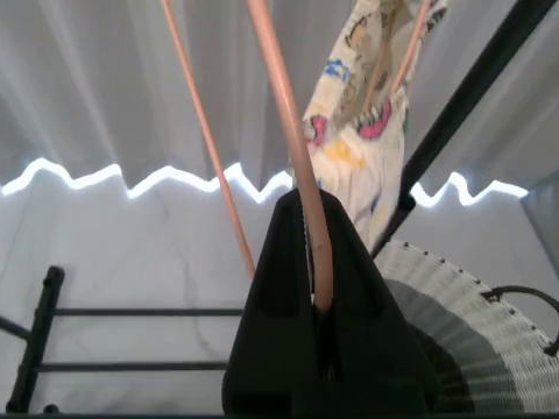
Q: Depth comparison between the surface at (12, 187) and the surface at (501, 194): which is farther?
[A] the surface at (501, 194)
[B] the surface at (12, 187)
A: A
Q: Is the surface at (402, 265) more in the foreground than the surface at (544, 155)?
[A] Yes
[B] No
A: A
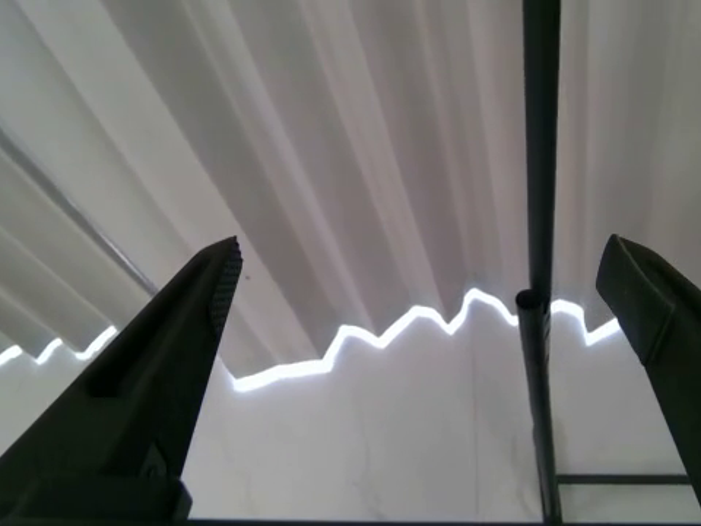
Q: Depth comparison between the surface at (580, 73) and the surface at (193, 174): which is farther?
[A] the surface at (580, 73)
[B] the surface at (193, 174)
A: B
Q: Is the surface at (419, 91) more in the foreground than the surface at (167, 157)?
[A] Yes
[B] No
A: A
